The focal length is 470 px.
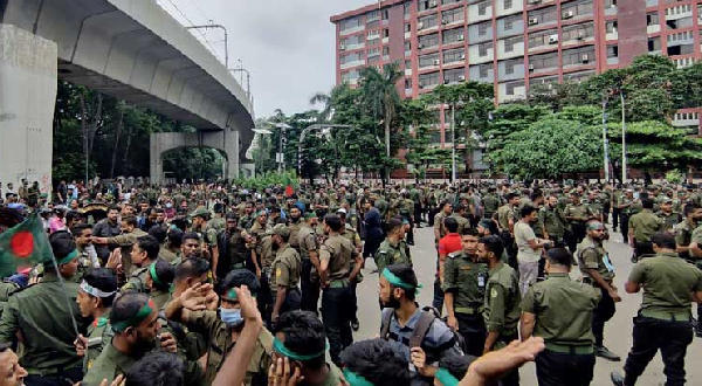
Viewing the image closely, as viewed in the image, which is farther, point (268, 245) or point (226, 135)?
point (226, 135)

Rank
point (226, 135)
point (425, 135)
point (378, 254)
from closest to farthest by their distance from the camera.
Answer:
point (378, 254), point (226, 135), point (425, 135)

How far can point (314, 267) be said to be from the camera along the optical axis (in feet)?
21.0

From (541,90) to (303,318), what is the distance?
148ft

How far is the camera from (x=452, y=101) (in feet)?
136

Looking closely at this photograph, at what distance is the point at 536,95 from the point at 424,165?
12075 millimetres

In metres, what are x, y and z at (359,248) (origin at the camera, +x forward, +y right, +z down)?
(6.45, 0.12, 0.77)

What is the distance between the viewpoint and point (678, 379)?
416 cm

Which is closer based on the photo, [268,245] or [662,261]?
[662,261]

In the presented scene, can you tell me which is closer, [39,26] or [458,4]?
[39,26]

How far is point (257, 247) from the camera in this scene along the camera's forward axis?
6949 mm

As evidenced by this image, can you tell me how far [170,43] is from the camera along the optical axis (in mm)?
16547

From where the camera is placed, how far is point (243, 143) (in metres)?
46.5

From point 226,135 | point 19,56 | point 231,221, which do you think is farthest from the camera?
point 226,135

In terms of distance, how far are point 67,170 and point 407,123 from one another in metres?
27.1

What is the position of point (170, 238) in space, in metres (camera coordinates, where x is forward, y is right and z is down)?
(5.39, -2.10, 0.52)

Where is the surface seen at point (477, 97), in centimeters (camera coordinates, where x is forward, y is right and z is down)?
(4097, 1118, -840)

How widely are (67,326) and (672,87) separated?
43.1 meters

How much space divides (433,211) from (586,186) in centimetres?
601

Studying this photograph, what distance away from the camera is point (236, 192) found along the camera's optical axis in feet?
60.6

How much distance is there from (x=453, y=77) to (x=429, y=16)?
26.9ft

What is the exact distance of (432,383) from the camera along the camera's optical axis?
2607 mm

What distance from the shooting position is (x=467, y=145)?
140ft
